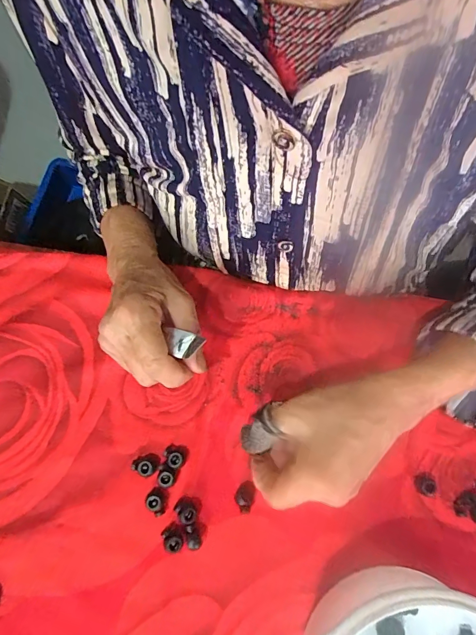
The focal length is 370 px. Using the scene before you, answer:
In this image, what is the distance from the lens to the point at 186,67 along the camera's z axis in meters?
0.193

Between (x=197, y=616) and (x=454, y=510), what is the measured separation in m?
0.224

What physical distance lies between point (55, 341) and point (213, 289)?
14.9cm

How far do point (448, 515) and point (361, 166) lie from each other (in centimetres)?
28.4

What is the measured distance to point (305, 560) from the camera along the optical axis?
29.6cm

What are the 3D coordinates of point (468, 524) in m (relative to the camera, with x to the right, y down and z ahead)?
(0.187, 0.167, 0.298)

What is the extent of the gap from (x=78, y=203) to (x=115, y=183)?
39.6 centimetres

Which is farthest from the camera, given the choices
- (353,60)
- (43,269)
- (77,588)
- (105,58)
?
(43,269)

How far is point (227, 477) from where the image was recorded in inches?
12.29

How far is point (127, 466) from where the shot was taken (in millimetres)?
310

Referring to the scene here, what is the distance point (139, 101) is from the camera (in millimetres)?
229

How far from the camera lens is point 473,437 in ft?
1.016

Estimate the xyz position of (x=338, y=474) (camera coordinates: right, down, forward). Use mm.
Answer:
(64, 101, 236)

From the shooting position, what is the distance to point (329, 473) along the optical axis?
0.771 ft

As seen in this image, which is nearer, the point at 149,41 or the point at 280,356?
the point at 149,41

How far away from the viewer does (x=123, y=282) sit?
27.6 centimetres

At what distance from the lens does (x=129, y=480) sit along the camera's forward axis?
308 mm

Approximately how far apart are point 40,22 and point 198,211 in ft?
0.477

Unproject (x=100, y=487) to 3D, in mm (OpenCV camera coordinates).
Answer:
(-114, 141, 305)

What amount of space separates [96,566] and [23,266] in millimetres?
263

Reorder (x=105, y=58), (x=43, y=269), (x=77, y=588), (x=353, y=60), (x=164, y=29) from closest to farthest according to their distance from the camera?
(x=353, y=60)
(x=164, y=29)
(x=105, y=58)
(x=77, y=588)
(x=43, y=269)

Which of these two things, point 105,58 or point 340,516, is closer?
point 105,58

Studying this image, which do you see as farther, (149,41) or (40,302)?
(40,302)
